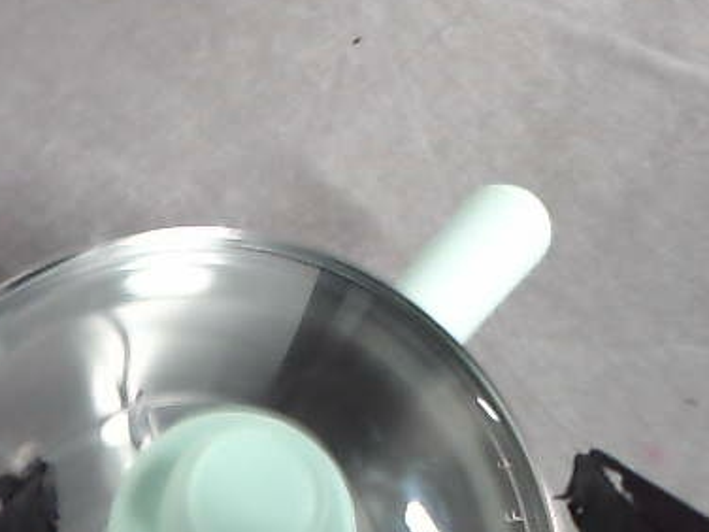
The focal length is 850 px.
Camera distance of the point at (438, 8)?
Roughly 498 mm
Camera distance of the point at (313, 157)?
Roughly 423 mm
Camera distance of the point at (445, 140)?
Roughly 451 mm
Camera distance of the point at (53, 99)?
Roughly 398 mm
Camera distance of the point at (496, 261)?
Roughly 272 mm
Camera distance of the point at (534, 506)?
Roughly 205 mm
